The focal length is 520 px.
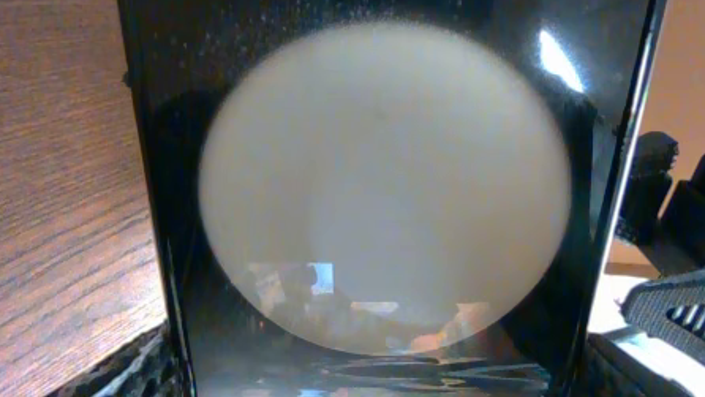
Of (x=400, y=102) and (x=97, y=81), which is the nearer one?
(x=400, y=102)

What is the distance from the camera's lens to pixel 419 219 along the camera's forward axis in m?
0.081

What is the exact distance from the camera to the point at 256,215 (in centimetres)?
8.2

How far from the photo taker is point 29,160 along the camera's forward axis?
165mm

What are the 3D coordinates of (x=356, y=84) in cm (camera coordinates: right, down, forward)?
(0.1, -1.6, 7.2)

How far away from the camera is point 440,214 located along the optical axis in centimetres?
8.0

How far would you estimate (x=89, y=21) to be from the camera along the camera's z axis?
0.183m

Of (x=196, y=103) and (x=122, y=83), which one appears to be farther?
(x=122, y=83)

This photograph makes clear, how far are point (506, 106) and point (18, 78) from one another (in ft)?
0.511

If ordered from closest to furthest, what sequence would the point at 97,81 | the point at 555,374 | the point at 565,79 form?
the point at 565,79
the point at 555,374
the point at 97,81

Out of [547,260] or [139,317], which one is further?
[139,317]

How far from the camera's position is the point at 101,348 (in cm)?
18.6

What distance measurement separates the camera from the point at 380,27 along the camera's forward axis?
0.225 ft

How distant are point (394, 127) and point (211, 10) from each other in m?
0.030

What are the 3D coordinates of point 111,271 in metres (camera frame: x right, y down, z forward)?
(-0.085, 0.026, 0.189)

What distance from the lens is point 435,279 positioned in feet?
0.279

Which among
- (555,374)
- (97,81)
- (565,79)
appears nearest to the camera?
(565,79)

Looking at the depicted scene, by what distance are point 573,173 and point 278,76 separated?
45mm

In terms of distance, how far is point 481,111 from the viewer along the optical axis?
7.3cm

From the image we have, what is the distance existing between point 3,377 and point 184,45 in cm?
13.9

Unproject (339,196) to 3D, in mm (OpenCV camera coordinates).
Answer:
(-2, 0, 80)

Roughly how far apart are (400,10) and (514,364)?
2.46 inches

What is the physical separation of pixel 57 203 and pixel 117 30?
0.067 m
